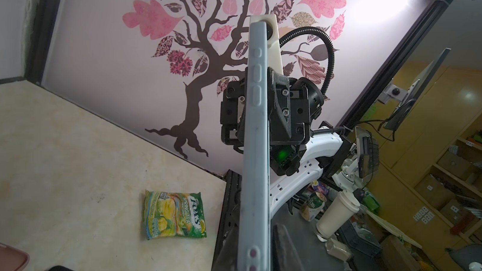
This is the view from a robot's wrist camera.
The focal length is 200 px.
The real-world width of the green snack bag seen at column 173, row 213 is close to 9.9 cm.
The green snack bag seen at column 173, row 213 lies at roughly 48.8 cm from the camera.
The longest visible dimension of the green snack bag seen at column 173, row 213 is 14.6 cm.
